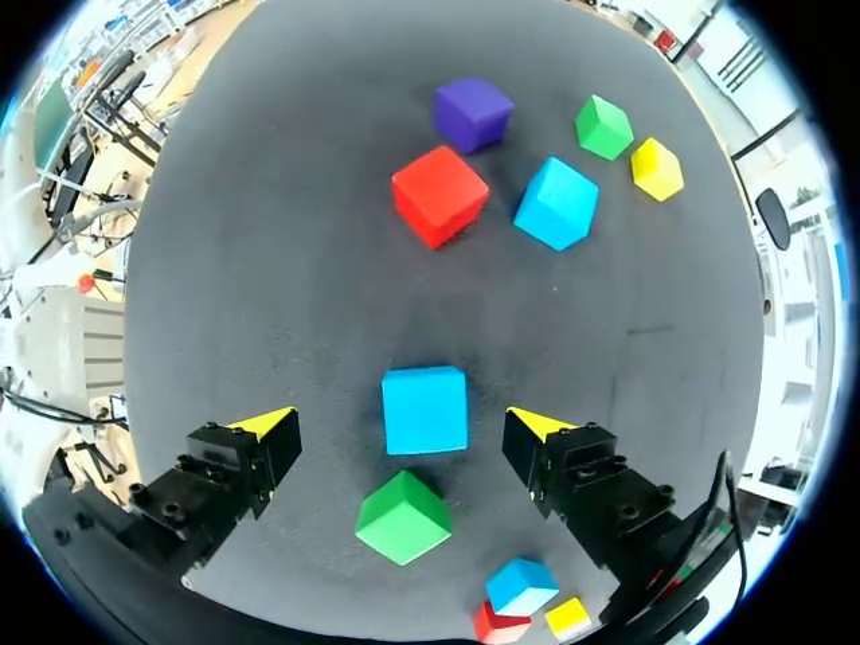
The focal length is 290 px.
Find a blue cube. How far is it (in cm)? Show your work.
Position in the image: (426, 410)
Opposite edges: (384, 413), (467, 408)
Size in pixels = √((467 - 384)² + (413 - 408)²) = 83 px
True size ≈ 3.0 cm
Depth = focal length · true size / size in pixels = 290 · 3.0 / 83 = 10.5 cm
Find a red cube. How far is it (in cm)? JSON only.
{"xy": [440, 198], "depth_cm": 10.6}
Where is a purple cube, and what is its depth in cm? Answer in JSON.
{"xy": [473, 113], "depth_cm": 11.0}
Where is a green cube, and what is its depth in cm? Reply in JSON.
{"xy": [401, 516], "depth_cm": 9.3}
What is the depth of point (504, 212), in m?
0.136
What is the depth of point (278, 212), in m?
0.136
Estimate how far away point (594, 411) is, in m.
0.127
